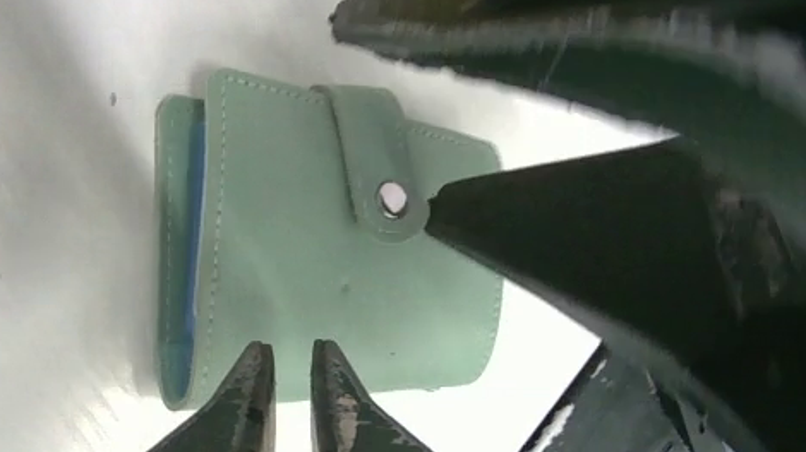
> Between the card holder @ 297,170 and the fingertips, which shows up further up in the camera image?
The card holder @ 297,170 is further up in the camera image.
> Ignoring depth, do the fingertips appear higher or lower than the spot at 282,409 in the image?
In the image, the fingertips appear higher than the spot at 282,409.
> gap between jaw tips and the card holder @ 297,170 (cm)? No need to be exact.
Something like 5 centimeters.
